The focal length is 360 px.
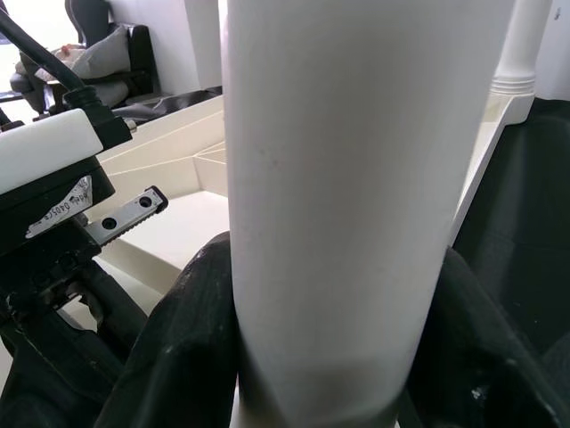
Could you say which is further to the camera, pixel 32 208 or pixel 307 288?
pixel 32 208

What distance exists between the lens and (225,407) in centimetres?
5.9

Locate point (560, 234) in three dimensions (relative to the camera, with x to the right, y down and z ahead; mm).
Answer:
(191, 17, 249)

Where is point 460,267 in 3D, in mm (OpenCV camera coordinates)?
(32, 10, 65)

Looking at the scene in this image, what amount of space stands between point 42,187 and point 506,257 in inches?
10.08

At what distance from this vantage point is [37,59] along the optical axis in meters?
0.108

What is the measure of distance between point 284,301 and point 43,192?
0.303 ft

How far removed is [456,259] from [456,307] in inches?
0.47

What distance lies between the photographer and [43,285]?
0.415 ft

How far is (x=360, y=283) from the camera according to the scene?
0.053 meters

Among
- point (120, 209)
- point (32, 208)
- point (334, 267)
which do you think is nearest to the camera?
point (334, 267)

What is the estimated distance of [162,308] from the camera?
59 mm

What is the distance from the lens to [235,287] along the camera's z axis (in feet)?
0.202

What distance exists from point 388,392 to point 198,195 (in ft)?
0.993

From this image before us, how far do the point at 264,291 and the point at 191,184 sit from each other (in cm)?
30.9

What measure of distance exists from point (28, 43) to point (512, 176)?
360mm

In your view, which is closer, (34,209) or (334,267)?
(334,267)

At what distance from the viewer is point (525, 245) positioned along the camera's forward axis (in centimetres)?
24.2

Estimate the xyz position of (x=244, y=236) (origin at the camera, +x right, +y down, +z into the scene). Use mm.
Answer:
(-6, 4, 57)

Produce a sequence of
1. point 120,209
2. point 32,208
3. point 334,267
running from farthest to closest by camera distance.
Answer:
1. point 120,209
2. point 32,208
3. point 334,267

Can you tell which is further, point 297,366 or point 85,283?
point 85,283

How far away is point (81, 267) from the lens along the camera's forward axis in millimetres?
138

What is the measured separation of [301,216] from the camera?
52mm
